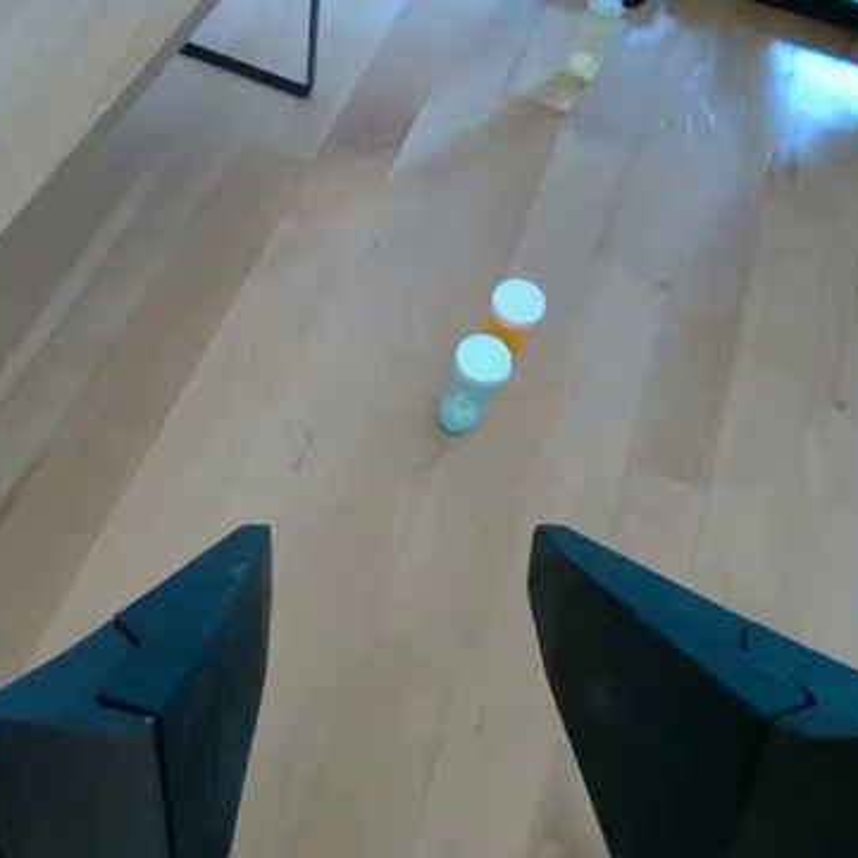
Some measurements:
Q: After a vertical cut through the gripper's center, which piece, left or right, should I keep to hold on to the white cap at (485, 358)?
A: right
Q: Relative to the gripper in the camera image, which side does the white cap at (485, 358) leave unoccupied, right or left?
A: left
